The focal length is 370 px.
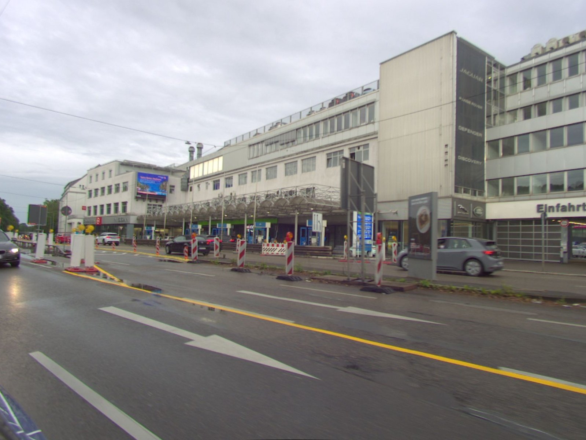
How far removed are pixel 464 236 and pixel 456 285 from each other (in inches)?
242

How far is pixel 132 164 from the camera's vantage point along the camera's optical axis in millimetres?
78843

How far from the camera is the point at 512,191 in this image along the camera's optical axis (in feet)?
118

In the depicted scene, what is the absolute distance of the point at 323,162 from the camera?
43.6 meters

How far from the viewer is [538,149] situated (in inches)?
1197

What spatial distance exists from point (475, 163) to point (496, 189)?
438 cm

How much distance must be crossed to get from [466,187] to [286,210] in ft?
60.5

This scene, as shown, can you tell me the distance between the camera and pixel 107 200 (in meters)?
78.2

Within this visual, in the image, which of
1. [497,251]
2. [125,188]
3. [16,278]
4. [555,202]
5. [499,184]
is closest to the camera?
[16,278]

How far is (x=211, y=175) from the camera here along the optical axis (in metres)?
66.7

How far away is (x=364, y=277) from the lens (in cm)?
1089

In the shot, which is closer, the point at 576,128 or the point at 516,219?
the point at 576,128

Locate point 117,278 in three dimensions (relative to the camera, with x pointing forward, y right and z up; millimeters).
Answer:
(10629, -5112, -1664)

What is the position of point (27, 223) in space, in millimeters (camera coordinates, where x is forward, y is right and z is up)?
(29168, -21198, -292)

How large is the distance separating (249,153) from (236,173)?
440 centimetres

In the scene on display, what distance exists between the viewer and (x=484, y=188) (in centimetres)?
3362

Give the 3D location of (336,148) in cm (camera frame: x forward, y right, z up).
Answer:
(4186, 502, 799)

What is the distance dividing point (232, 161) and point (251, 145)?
623cm

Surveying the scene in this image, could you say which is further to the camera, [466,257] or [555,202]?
[555,202]

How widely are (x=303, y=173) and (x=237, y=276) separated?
35.5 m

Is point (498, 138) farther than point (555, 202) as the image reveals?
Yes

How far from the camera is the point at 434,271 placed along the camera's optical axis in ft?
34.3

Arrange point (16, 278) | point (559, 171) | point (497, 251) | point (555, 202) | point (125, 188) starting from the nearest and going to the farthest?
1. point (16, 278)
2. point (497, 251)
3. point (555, 202)
4. point (559, 171)
5. point (125, 188)
